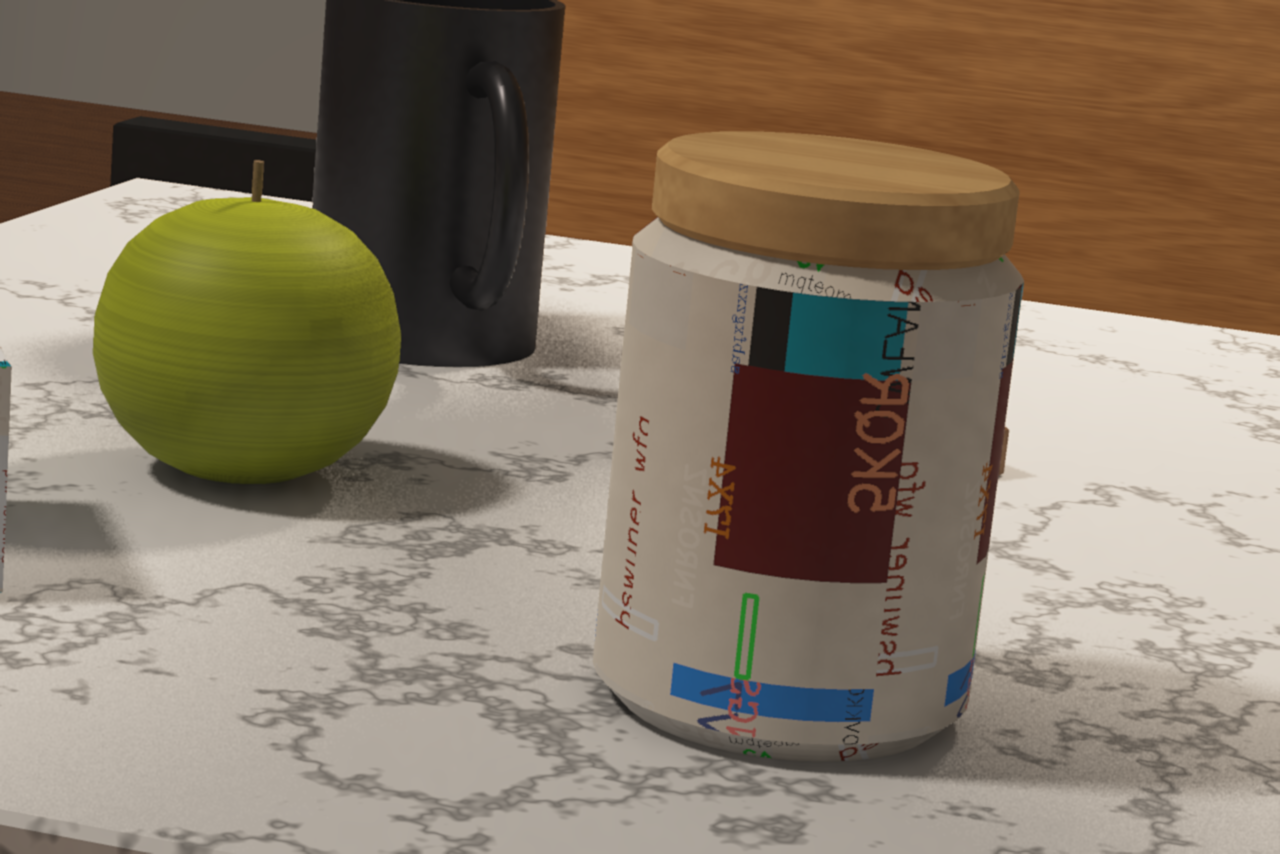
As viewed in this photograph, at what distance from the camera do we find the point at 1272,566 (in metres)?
0.732

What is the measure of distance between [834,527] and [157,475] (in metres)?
0.236

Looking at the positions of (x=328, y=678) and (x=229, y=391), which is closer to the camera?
(x=328, y=678)

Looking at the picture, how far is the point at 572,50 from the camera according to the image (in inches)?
54.30

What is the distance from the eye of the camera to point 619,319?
0.952 meters

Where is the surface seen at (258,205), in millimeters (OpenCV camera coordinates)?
(-95, -55, 700)

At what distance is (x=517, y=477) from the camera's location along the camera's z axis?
746 mm

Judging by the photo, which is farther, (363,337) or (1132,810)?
(363,337)

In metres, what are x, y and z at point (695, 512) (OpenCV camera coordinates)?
(0.011, 0.017, 0.549)

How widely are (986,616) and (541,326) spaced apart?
0.298m

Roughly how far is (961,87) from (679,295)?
0.818 metres

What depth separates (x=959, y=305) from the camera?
21.24 inches

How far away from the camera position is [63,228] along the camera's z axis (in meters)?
1.013

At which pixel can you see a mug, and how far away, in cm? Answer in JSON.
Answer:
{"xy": [444, 163], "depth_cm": 84.4}

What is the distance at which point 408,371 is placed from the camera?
85.0 cm

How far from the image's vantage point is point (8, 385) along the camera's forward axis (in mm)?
601

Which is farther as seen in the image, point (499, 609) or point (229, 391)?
point (229, 391)

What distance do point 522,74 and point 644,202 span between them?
1.775ft
